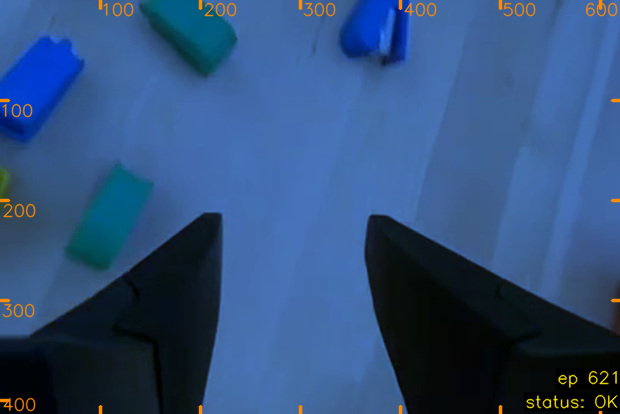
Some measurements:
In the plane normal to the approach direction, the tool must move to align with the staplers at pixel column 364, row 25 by 1.5 inches to the right and 1.2 inches up.
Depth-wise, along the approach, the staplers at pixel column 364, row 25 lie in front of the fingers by 5.1 inches.
